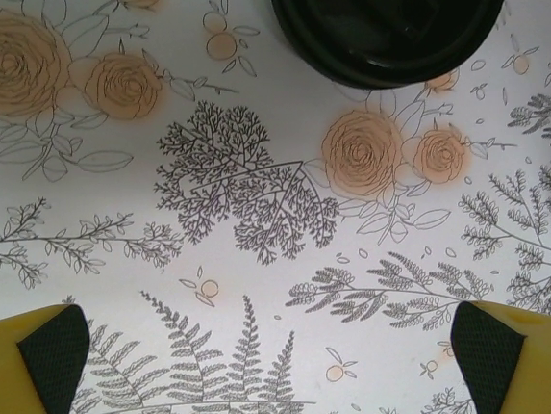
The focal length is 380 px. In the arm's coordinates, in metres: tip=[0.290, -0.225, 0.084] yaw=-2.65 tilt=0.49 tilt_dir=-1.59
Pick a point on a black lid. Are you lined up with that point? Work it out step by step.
Black lid: at (388, 10)
Going straight down, the gripper lands at: (227, 258)
Gap right in the picture ≈ 0.064 m
Gap up in the picture ≈ 0.101 m
Picture right, in the arm's axes = (cos(yaw), sin(yaw)) = (cos(-2.65), sin(-2.65)) = (-0.882, -0.472)
Picture up, in the arm's axes = (-sin(yaw), cos(yaw)) = (0.472, -0.882)
Move = gap right × picture right + gap up × picture up = 0.064 × (-0.882, -0.472) + 0.101 × (0.472, -0.882) = (-0.009, -0.119) m
Goal = tip + move = (0.290, -0.225) + (-0.009, -0.119) = (0.281, -0.344) m
Distance to move = √((-0.009)² + (-0.119)²) = 0.119 m
Lined up (within 0.02 m)? 0.119 ≥ 0.02, so no
